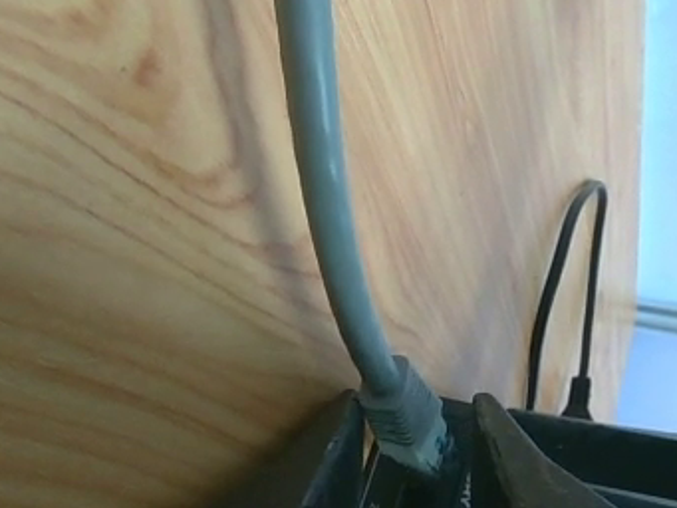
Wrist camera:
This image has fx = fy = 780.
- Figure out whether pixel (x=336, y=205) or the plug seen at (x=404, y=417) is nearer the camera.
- Pixel (x=336, y=205)
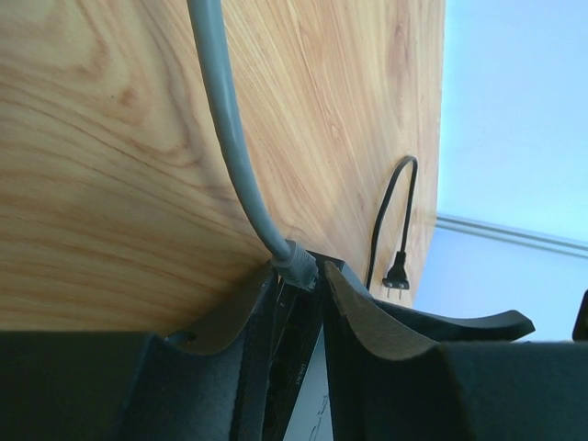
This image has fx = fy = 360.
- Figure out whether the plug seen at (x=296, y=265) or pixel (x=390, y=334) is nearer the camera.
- Pixel (x=390, y=334)
